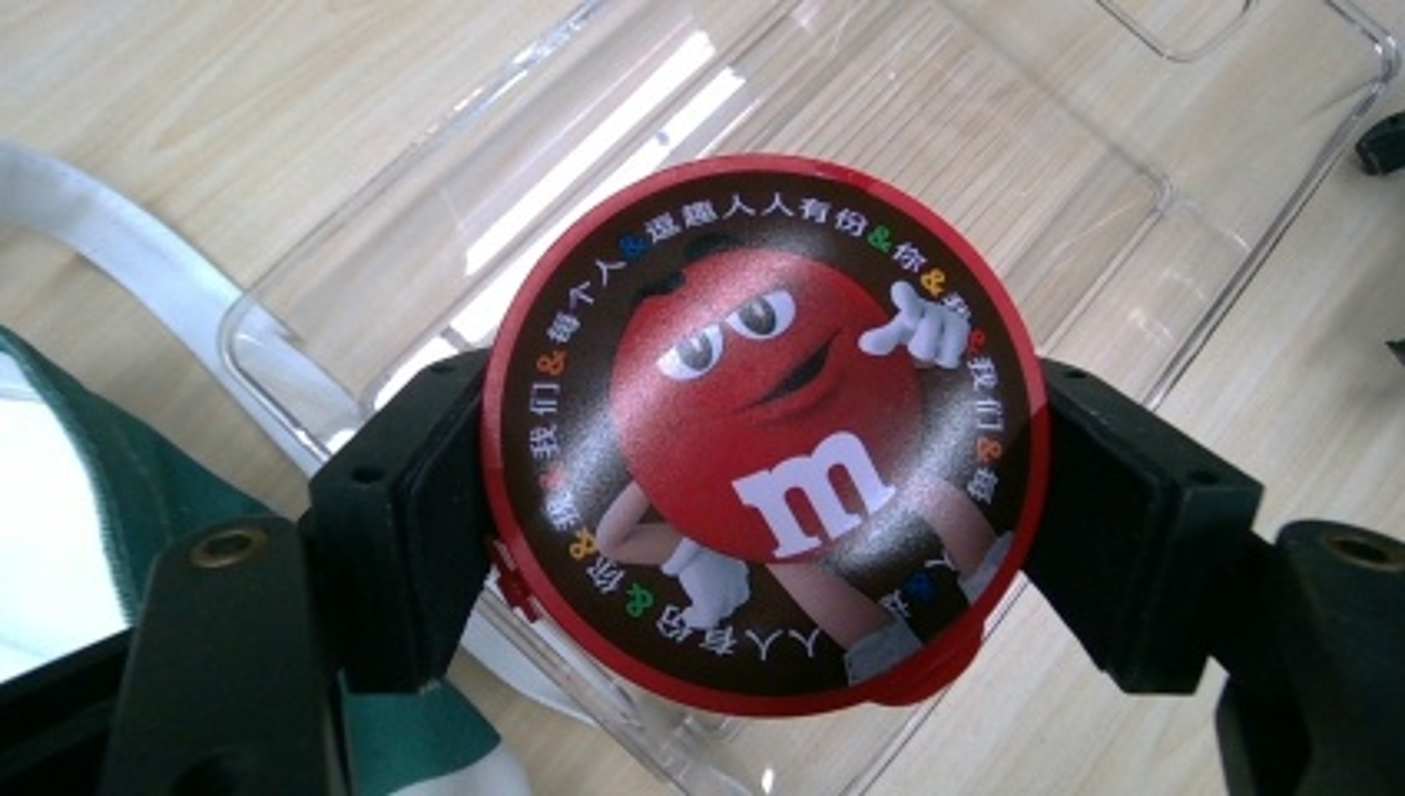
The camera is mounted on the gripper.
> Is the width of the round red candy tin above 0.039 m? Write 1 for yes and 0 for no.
1
